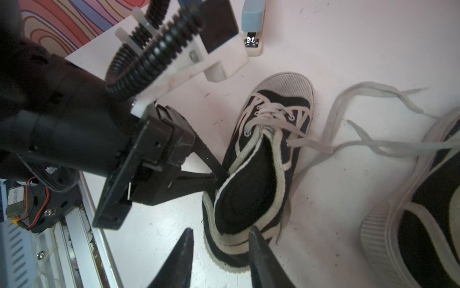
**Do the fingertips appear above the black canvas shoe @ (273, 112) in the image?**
No.

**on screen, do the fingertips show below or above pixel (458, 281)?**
Above.

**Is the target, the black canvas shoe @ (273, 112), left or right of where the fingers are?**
Right.

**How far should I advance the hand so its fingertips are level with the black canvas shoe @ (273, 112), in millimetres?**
126mm.

